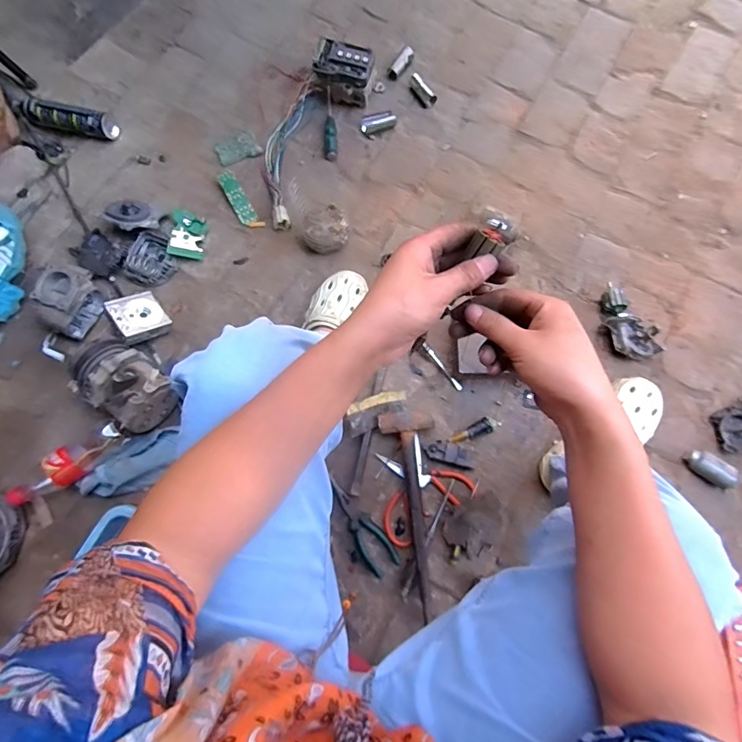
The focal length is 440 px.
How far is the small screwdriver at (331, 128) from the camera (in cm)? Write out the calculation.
Edge pixels: (329, 85), (329, 161)
True span across the view ~ 16.9 cm
Apparent span = 161 - 85 = 76 px
Depth = focal length * true span / apparent span = 440 * 16.9 / 76 = 97.8 cm
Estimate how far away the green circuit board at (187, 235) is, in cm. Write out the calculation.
Edge pixels: (190, 212), (183, 258)
True span across the view ~ 9.6 cm
Apparent span = sqrt((190 - 183)**2 + (258 - 212)**2) = 47 px
Depth = focal length * true span / apparent span = 440 * 9.6 / 47 = 89.9 cm
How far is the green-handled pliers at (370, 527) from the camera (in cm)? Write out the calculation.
Edge pixels: (332, 477), (395, 565)
True span across the view ~ 19.5 cm
Apparent span = sqrt((395 - 332)**2 + (565 - 477)**2) = 108 px
Depth = focal length * true span / apparent span = 440 * 19.5 / 108 = 79.4 cm
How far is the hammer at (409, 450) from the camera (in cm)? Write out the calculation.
Edge pixels: (424, 414), (424, 624)
True span across the view ~ 37.1 cm
Apparent span = 624 - 414 = 210 px
Depth = focal length * true span / apparent span = 440 * 37.1 / 210 = 77.7 cm
